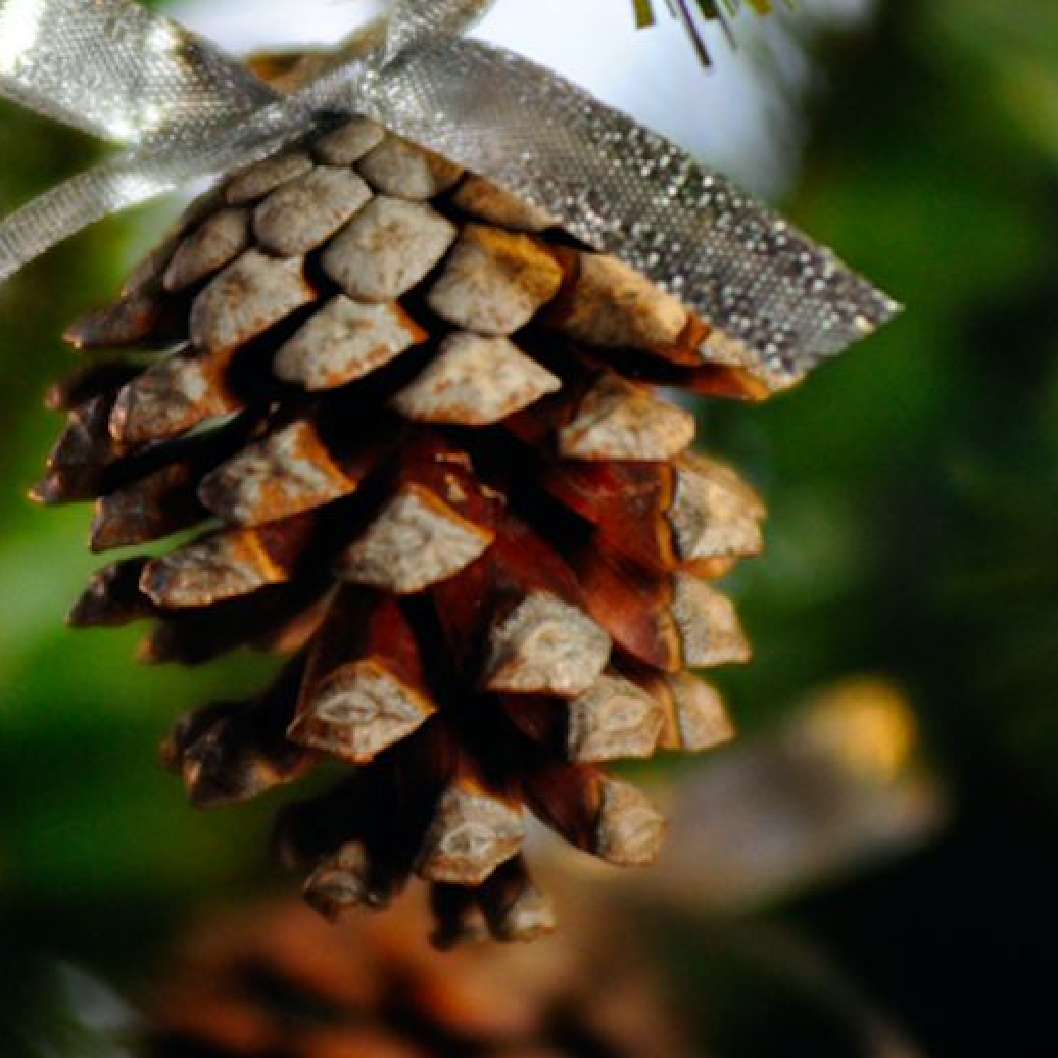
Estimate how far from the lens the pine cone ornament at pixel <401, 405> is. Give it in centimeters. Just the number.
12.1

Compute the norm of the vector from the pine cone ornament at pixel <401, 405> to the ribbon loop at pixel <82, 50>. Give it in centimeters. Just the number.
4.6

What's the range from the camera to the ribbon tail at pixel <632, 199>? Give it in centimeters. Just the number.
12.7

